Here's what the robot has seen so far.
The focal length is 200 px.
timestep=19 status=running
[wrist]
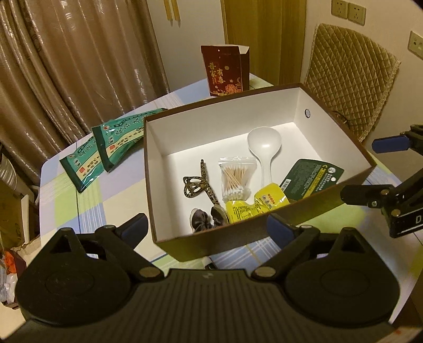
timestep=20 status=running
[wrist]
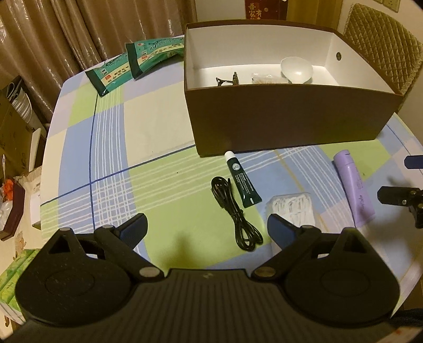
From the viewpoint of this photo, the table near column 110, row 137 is 32 centimeters away.
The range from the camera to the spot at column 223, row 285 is 5 centimeters.
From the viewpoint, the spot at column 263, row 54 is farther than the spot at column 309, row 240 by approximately 30 centimeters.
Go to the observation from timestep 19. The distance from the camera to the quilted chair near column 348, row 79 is 63 centimeters.
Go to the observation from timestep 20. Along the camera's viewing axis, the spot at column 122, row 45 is 113 centimeters out.
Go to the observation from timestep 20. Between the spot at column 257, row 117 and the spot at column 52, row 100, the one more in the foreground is the spot at column 257, row 117.
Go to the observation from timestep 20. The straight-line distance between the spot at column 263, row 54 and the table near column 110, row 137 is 36 centimeters.
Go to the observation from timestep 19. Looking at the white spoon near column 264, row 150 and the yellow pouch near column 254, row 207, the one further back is the white spoon.
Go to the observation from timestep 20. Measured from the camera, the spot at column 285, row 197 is 21 centimeters away.
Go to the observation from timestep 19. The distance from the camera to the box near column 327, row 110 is 31 centimeters.
